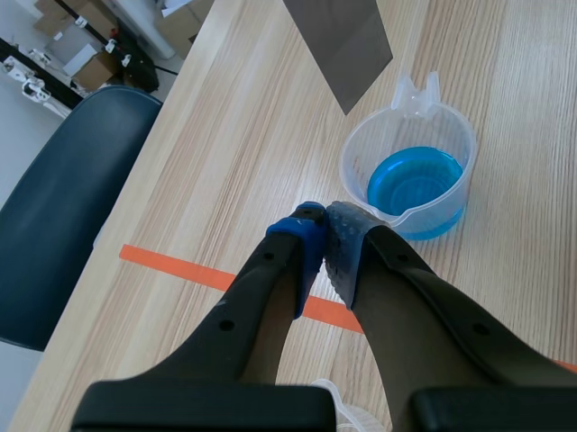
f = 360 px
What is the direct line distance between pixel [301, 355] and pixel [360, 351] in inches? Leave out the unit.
2.1
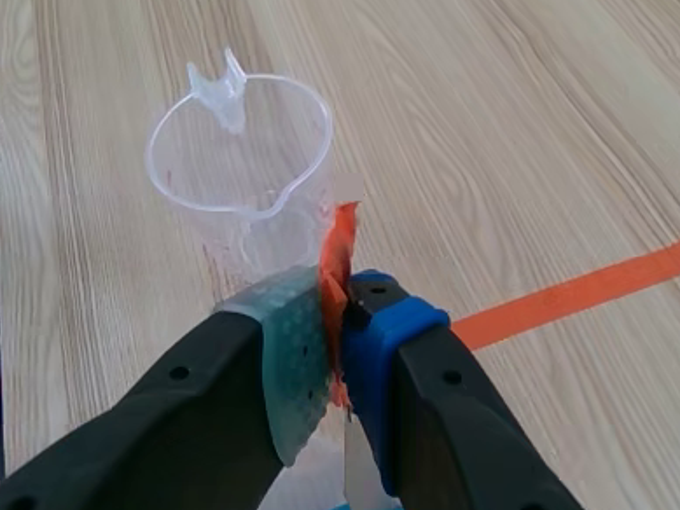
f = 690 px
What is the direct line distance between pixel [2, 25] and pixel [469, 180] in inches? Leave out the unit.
16.4
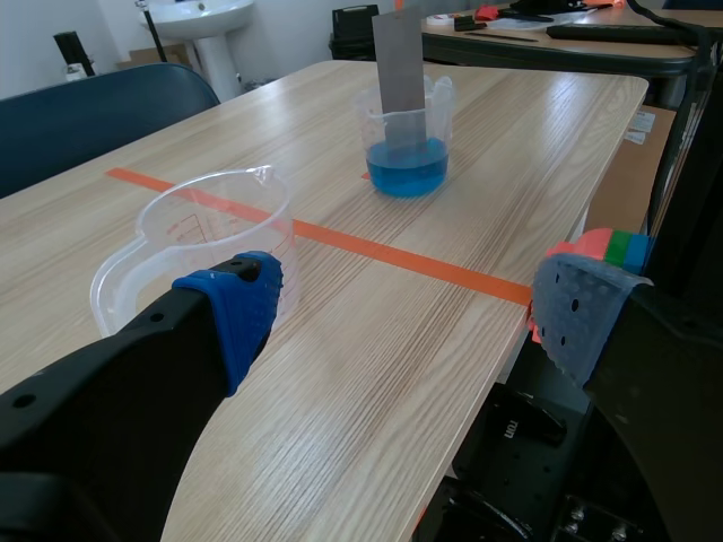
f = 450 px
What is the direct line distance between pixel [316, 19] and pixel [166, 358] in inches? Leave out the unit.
113.4
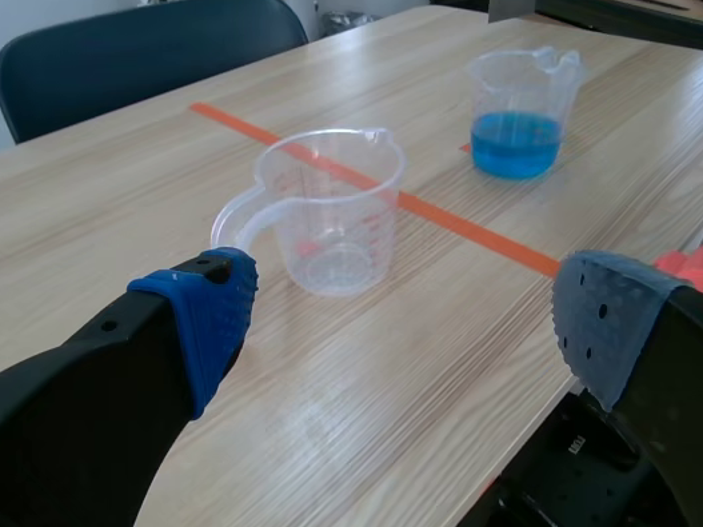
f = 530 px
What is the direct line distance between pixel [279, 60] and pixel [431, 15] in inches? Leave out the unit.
12.6
